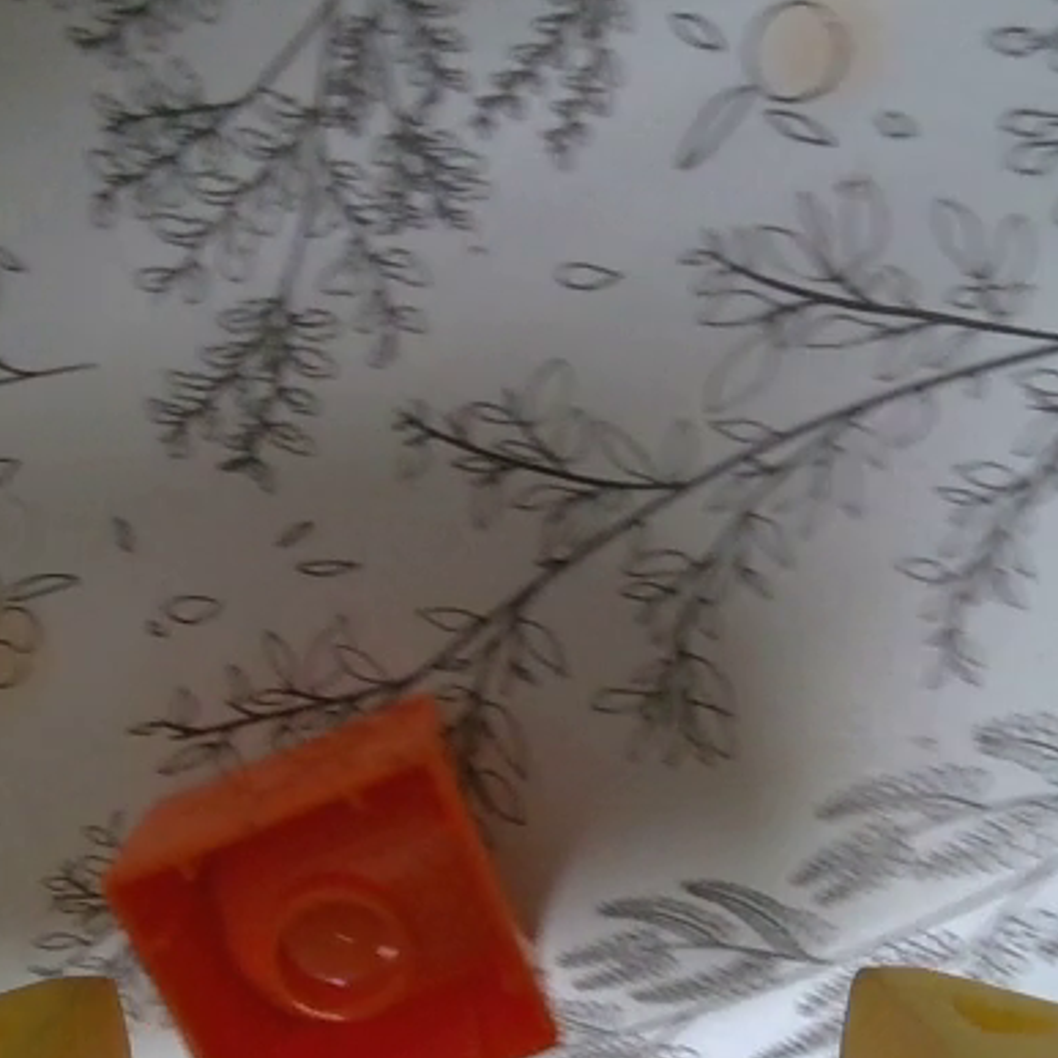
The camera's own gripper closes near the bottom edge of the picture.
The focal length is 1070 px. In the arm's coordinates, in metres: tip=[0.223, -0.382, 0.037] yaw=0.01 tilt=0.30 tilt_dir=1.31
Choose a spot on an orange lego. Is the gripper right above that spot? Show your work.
Orange lego: at (313, 914)
Spot straight below the gripper: (481, 992)
Gap right in the picture ~ -0.016 m
Gap up in the picture ~ 0.007 m
Picture right, in the arm's axes = (cos(yaw), sin(yaw)) = (cos(0.01), sin(0.01)) = (1.000, 0.010)
Picture up, in the arm's axes = (-sin(yaw), cos(yaw)) = (-0.010, 1.000)
Move = gap right * picture right + gap up * picture up = -0.016 * (1.000, 0.010) + 0.007 * (-0.010, 1.000) = (-0.016, 0.007) m
Target = tip + move = (0.223, -0.382) + (-0.016, 0.007) = (0.207, -0.375) m
Distance to move = sqrt((-0.016)**2 + 0.007**2) = 0.017 m
Lined up (within 0.02 m)? 0.017 < 0.02, so yes
